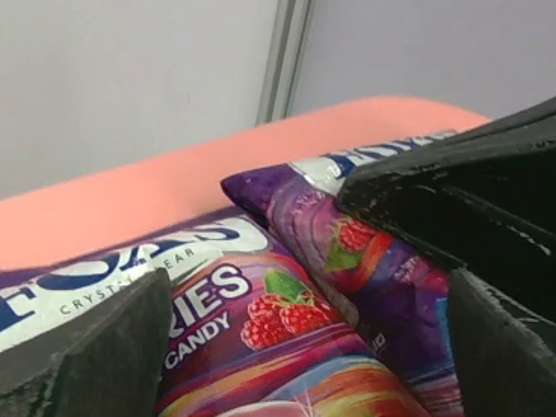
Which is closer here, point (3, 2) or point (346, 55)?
point (3, 2)

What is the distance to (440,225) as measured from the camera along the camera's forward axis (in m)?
0.18

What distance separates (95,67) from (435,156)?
354mm

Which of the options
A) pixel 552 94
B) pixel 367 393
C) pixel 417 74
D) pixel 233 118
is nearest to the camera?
pixel 367 393

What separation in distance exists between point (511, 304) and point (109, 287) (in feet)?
0.33

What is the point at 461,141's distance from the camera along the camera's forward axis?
180 mm

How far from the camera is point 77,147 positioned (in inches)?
19.08

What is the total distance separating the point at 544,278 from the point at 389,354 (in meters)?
0.05

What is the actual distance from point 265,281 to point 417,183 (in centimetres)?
5.5

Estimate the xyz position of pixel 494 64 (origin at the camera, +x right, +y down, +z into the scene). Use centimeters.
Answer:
(21.6, -14.4, 57.7)

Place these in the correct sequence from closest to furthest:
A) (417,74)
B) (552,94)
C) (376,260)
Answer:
(376,260) → (552,94) → (417,74)

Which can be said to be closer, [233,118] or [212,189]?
[212,189]

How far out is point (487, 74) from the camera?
586 mm

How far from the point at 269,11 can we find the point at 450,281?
0.56 meters

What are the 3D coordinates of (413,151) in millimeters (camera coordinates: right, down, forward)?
(43, -18, 186)

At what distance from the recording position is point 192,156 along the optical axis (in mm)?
250

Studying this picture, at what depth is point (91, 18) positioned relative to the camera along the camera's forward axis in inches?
17.14

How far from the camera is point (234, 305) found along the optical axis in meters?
0.15

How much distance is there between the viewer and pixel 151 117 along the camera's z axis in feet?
1.82

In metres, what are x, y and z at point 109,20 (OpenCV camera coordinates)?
(-0.126, -0.141, 0.451)

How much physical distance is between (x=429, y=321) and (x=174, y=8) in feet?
1.38

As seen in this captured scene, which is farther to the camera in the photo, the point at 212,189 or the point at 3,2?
the point at 3,2

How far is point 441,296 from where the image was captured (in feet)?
0.56
